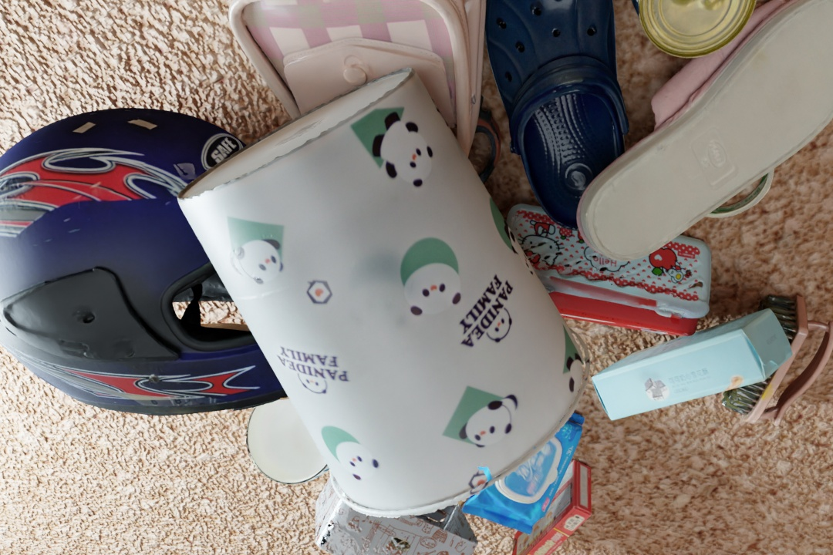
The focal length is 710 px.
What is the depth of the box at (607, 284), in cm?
67.8
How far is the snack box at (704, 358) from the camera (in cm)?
68.2
